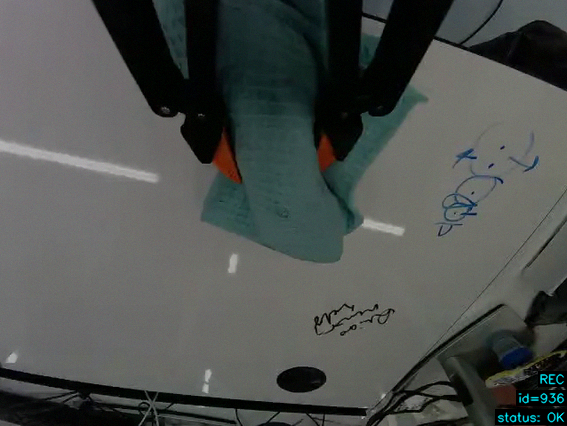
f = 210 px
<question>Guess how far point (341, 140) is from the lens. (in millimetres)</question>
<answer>117 mm</answer>
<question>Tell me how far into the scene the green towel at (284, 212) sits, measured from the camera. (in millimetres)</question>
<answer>146 mm</answer>
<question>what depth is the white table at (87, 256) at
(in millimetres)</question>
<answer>237 mm</answer>
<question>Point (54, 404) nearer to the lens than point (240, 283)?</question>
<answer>no</answer>
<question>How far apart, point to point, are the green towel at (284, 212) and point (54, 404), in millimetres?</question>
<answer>664 mm</answer>
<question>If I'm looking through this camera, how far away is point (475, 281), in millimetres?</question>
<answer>289 mm</answer>
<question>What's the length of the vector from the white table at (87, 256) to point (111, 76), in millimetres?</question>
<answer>202 mm</answer>
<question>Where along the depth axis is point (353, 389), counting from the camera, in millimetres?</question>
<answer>423 mm</answer>
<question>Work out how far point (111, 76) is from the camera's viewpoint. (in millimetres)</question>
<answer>152 mm</answer>
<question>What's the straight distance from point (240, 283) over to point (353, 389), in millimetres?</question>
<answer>348 mm</answer>
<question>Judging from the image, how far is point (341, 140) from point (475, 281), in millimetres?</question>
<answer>309 mm</answer>
